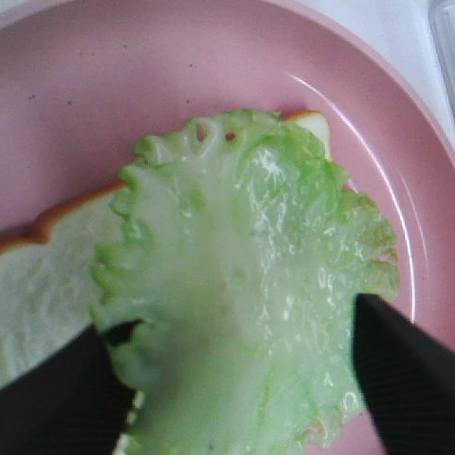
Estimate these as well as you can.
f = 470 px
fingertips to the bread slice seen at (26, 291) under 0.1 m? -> yes
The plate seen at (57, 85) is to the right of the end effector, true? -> no
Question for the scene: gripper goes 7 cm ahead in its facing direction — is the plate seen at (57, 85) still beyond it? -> no
